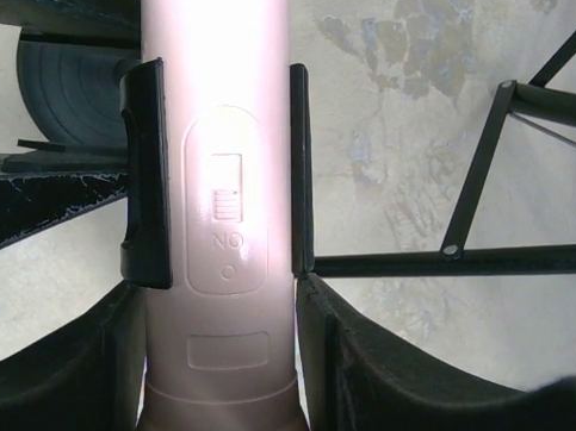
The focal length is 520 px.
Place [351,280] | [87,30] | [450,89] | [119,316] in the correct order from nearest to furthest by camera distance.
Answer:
1. [119,316]
2. [87,30]
3. [450,89]
4. [351,280]

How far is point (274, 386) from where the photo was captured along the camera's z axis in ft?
0.365

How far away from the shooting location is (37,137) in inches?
11.13

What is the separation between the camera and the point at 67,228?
0.306 meters

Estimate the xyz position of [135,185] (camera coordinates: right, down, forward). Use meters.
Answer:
(-0.033, -0.007, 0.110)

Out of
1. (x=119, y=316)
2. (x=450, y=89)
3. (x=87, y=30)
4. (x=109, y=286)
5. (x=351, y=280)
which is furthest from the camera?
(x=351, y=280)

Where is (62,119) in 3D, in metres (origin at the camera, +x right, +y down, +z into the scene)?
(-0.124, -0.053, 0.274)

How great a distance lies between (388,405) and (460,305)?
16.10 inches

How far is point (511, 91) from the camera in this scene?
1.149 feet

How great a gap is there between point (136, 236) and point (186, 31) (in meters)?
0.044

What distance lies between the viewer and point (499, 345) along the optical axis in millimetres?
485

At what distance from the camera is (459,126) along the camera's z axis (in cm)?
38.3

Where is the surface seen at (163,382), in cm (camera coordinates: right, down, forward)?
(-2.7, 3.6, 10.9)

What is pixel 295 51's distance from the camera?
12.58 inches

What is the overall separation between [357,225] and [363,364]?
0.302 metres

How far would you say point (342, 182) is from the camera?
36.5cm

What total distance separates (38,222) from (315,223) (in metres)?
0.270

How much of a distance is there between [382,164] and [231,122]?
27.6 cm

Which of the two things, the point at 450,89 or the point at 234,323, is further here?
the point at 450,89

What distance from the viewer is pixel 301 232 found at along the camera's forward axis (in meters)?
0.115

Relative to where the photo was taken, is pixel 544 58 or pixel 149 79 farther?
pixel 544 58

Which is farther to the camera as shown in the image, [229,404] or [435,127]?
[435,127]

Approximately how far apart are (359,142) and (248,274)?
0.264 m
